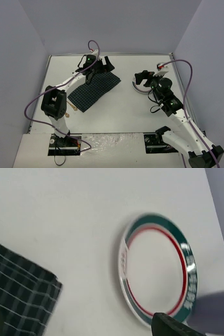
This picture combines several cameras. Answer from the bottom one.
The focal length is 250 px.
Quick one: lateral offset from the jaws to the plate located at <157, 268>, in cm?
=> 12.9 cm right
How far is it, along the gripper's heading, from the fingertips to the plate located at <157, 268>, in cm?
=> Approximately 22.9 cm
